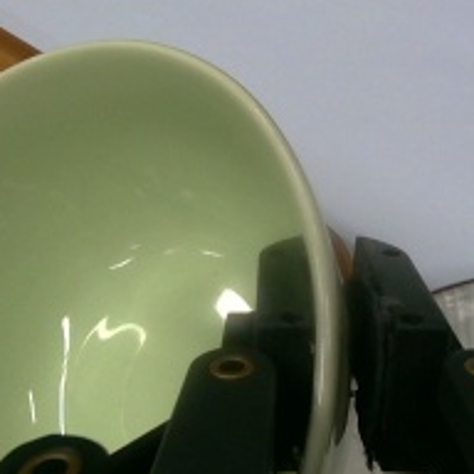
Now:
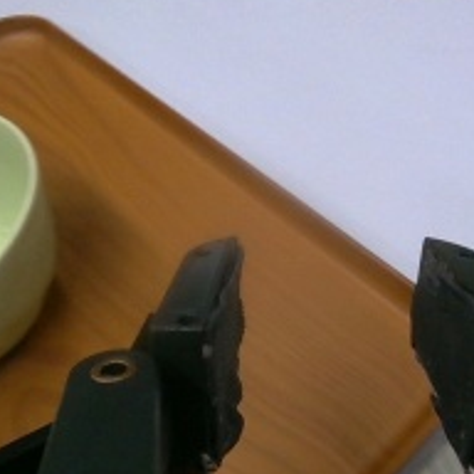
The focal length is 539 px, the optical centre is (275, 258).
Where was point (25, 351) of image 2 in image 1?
out of view
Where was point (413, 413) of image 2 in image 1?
hidden
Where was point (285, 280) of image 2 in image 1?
hidden
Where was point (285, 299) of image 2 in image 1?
hidden
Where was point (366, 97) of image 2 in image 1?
[257, 13]
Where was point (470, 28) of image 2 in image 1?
out of view
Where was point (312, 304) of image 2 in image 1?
hidden
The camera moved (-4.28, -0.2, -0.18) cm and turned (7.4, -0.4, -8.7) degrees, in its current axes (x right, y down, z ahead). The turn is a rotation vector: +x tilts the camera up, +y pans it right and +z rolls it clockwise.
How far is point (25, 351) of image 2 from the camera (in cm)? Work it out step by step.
In image 1: out of view, so can't triangulate
Depth by eye: about 22.2 cm
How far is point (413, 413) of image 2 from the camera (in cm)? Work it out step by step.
In image 1: hidden, so can't triangulate
Depth by eye: about 19.4 cm
